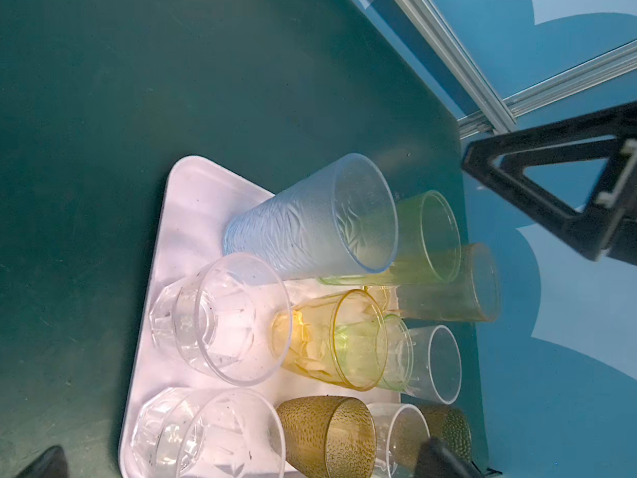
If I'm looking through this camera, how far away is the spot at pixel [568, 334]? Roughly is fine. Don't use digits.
seven hundred sixty-two millimetres
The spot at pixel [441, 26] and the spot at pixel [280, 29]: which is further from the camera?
the spot at pixel [441, 26]
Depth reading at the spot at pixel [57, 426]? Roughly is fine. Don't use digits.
one hundred ninety millimetres
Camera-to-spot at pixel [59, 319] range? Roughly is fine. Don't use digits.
two hundred two millimetres
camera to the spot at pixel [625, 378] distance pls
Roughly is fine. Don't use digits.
seven hundred fourteen millimetres
